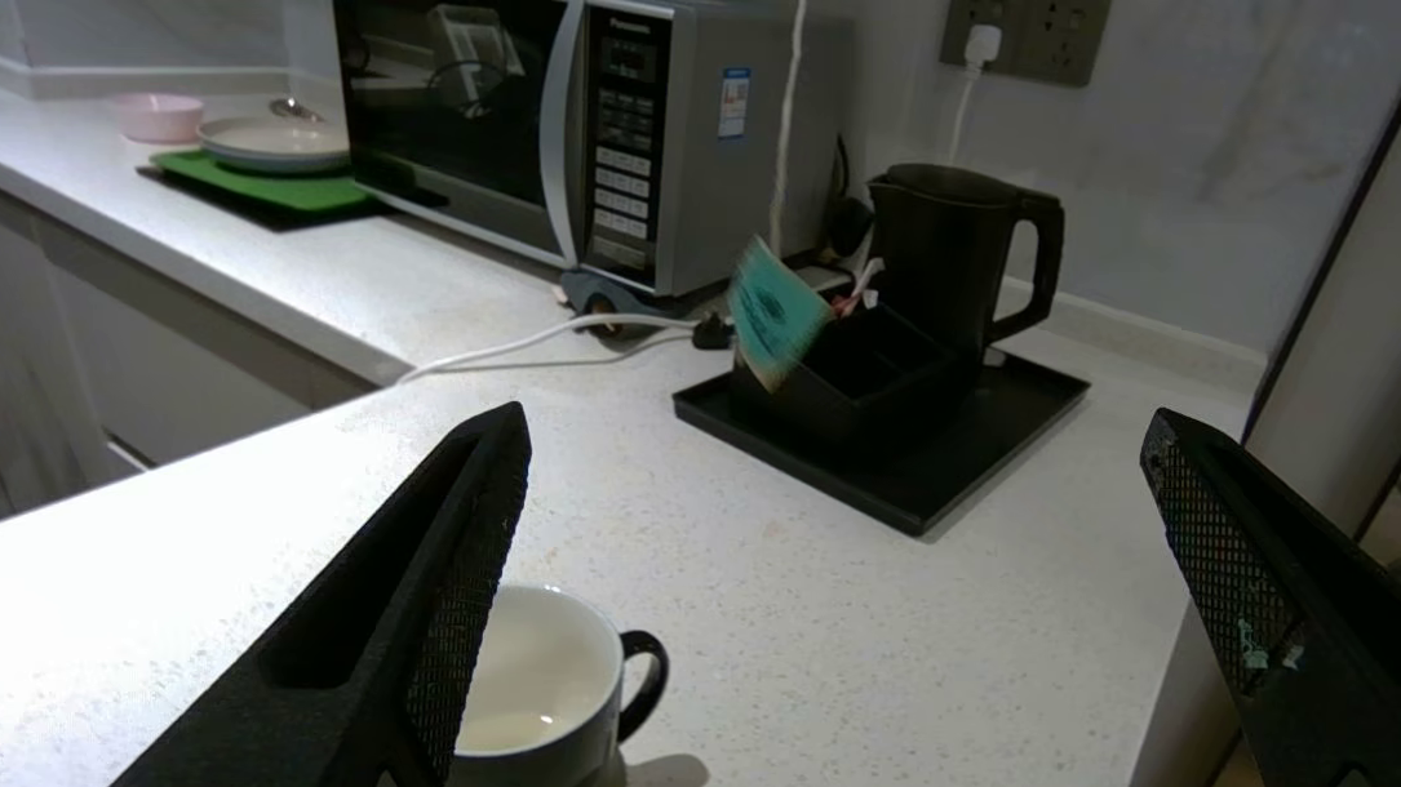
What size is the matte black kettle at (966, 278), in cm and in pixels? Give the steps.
Physical size ≈ 16.9 cm
Edge pixels: (966, 170), (966, 359)
Size in the image = 359 - 170 = 189 px
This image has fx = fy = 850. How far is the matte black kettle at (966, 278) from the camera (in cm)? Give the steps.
Distance from the camera = focal length * physical size / size in the image = 850 * 16.9 / 189 = 76.0 cm
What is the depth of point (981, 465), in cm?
68.2
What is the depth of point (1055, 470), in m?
0.711
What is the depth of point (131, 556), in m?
0.475
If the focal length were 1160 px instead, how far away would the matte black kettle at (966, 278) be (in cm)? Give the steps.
Distance from the camera = focal length * physical size / size in the image = 1160 * 16.9 / 189 = 103.7 cm
